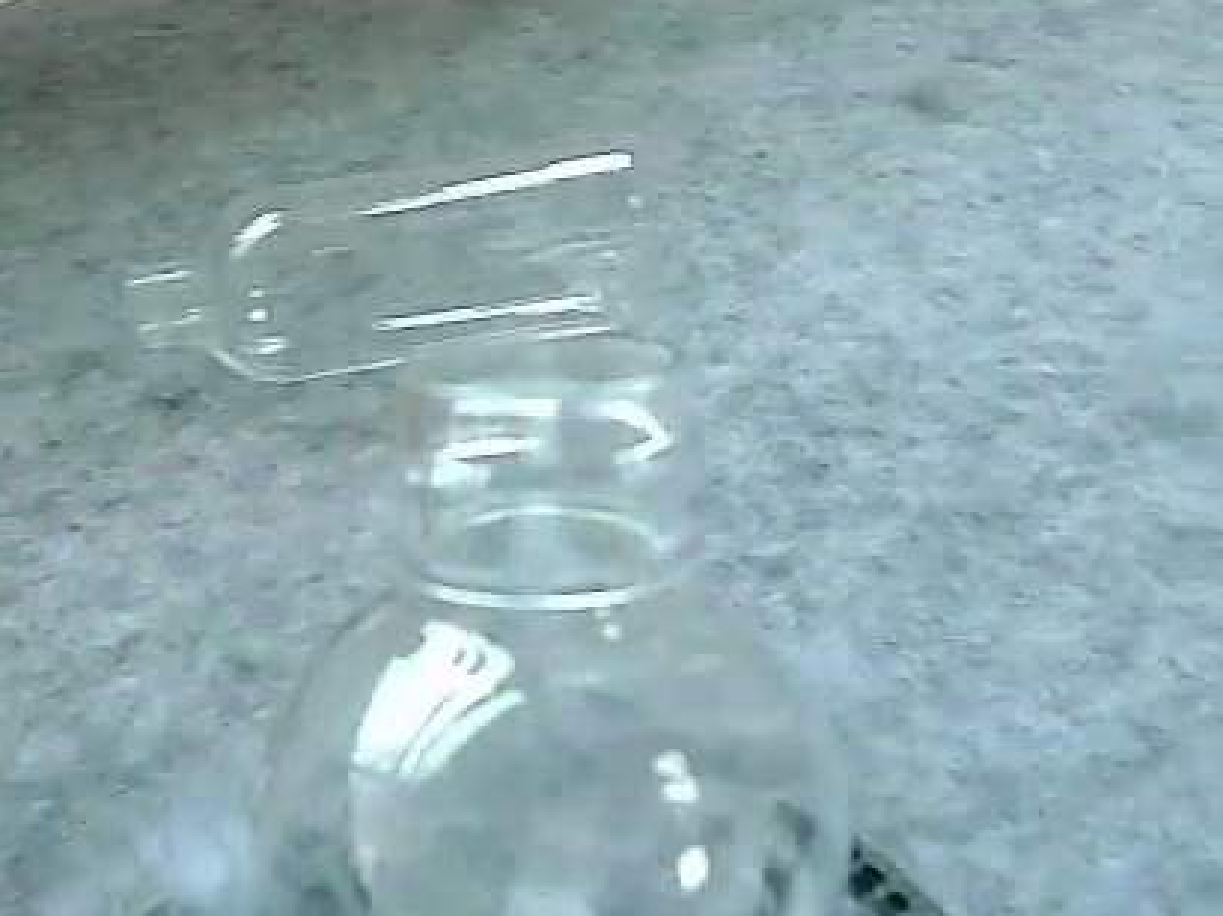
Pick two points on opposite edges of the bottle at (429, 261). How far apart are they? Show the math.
Actual span ≈ 13.0 cm
Opposite edges: (131, 311), (633, 228)
Span in the image = sqrt((633 - 131)^2 + (311 - 228)^2) = 509 px
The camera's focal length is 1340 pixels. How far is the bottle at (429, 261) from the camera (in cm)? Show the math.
Distance = focal length * actual span / span in the image = 1340 * 13.0 / 509 = 34.2 cm
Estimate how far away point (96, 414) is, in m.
0.307
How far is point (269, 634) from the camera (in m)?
0.262
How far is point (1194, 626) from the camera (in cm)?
25.6
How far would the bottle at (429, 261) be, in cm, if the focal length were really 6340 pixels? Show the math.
Distance = focal length * actual span / span in the image = 6340 * 13.0 / 509 = 161.9 cm
